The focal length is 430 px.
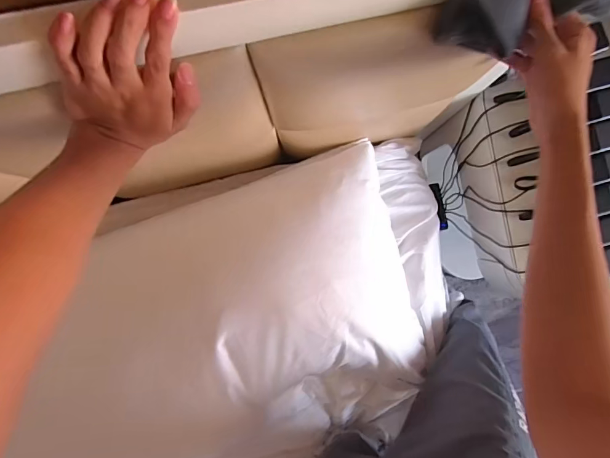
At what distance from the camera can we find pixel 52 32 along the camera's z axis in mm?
306

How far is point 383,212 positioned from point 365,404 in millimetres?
375

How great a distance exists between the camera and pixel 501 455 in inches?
19.12

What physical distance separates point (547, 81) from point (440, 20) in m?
0.111

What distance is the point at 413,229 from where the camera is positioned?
76.2 centimetres

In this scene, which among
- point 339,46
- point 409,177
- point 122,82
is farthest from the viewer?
point 409,177

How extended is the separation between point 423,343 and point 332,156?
35.3cm

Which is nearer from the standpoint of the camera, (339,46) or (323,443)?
(339,46)

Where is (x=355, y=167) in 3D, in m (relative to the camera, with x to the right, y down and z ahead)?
(0.085, -0.097, 0.678)

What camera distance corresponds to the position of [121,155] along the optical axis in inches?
14.89

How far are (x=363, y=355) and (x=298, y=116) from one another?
1.200 feet

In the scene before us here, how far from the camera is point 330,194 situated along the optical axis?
0.644 m

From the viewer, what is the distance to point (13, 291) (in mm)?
257

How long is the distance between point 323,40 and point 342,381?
24.13 inches

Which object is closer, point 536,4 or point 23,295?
point 23,295

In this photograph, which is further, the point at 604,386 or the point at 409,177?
the point at 409,177

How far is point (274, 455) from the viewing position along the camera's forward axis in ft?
2.507

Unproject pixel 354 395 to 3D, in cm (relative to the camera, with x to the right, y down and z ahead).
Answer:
(9.9, 31.4, 80.2)

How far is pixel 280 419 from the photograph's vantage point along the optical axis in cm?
76.1

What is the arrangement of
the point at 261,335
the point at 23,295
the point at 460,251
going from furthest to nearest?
1. the point at 460,251
2. the point at 261,335
3. the point at 23,295

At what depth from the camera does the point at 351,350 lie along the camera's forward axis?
24.48 inches

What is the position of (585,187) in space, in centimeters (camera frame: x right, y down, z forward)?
(23.8, -3.5, 33.1)

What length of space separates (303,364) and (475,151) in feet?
1.654
